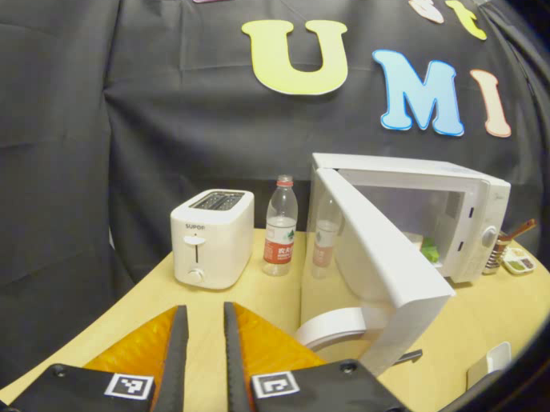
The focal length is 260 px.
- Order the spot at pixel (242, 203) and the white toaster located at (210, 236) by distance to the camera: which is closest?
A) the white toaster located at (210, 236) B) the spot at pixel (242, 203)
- A)
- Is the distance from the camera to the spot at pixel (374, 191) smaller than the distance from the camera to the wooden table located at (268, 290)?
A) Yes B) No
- A)
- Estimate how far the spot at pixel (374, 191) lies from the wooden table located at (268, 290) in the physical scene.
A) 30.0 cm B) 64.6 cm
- A)
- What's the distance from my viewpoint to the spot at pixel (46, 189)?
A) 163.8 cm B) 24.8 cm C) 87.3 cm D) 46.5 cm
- D)
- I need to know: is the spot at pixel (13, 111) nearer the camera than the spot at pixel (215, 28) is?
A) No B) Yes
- B)
